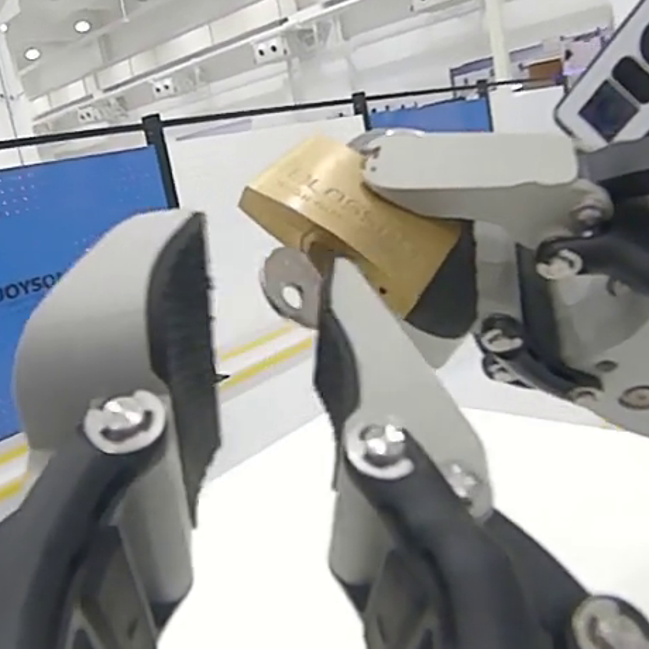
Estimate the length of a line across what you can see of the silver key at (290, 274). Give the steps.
Physical size ≈ 1.7 cm
Opposite edges: (286, 318), (293, 249)
Size in the image = √((293 - 286)² + (318 - 249)²) = 69 px
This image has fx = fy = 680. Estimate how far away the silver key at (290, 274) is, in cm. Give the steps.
Distance from the camera = focal length · physical size / size in the image = 680 · 1.7 / 69 = 16.8 cm
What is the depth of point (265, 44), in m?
6.809
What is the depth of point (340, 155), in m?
0.163
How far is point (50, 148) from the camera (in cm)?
261.5
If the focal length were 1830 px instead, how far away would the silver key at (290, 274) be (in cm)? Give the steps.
Distance from the camera = focal length · physical size / size in the image = 1830 · 1.7 / 69 = 45.1 cm
